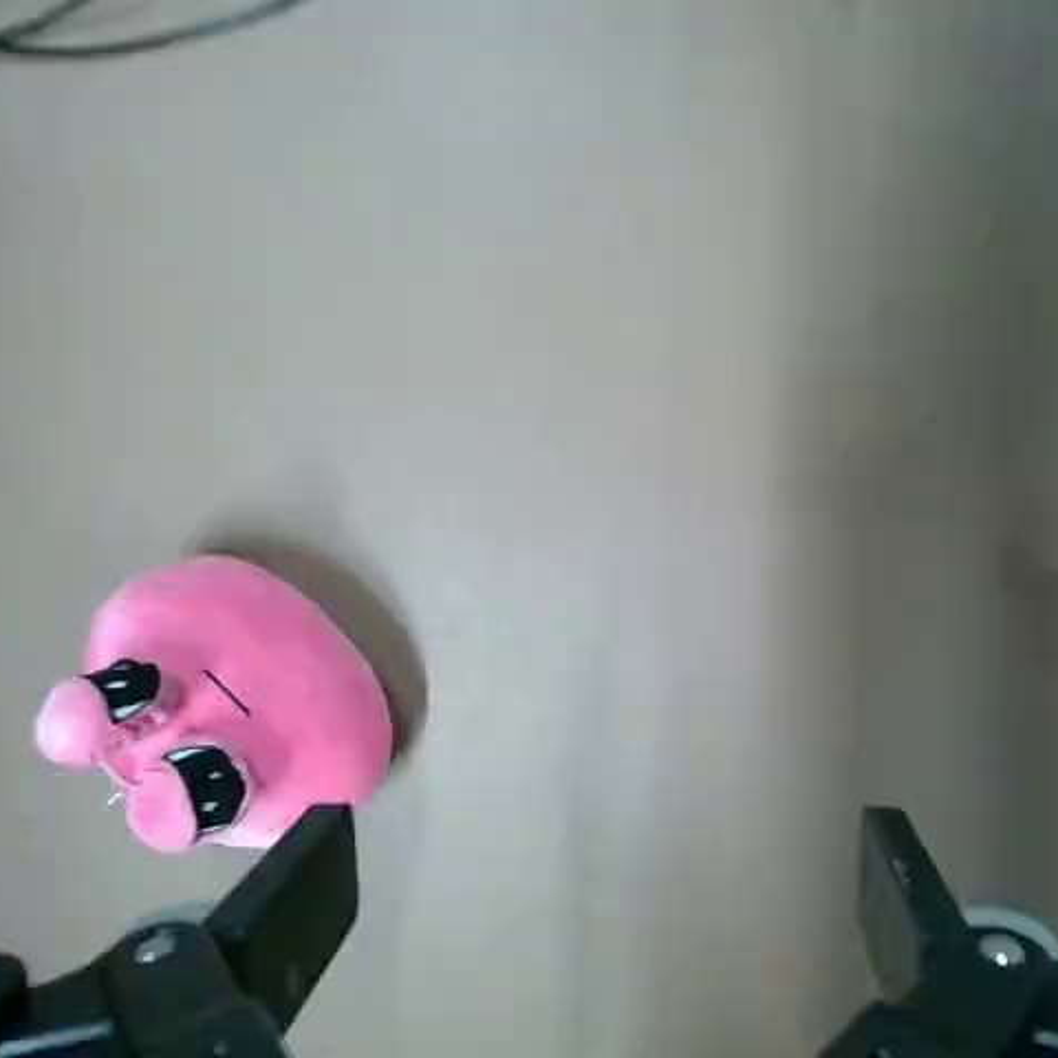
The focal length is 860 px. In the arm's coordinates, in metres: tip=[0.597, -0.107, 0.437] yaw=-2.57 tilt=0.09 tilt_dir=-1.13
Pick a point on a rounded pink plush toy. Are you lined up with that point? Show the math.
Rounded pink plush toy: at (223, 728)
Where the gripper would land: (650, 588)
Offset right in the image ≈ -0.229 m
Offset up in the image ≈ -0.062 m
Image right, in the arm's axes = (cos(yaw), sin(yaw)) = (cos(-2.57), sin(-2.57)) = (-0.841, -0.541)
Image up, in the arm's axes = (-sin(yaw), cos(yaw)) = (0.541, -0.841)
Move = offset right · image right + offset up · image up = -0.229 · (-0.841, -0.541) + (-0.062) · (0.541, -0.841) = (0.159, 0.176) m
Target = tip + move = (0.597, -0.107) + (0.159, 0.176) = (0.756, 0.069) m
Distance to move = √(0.159² + 0.176²) = 0.237 m
Lined up (within 0.02 m)? 0.237 ≥ 0.02, so no
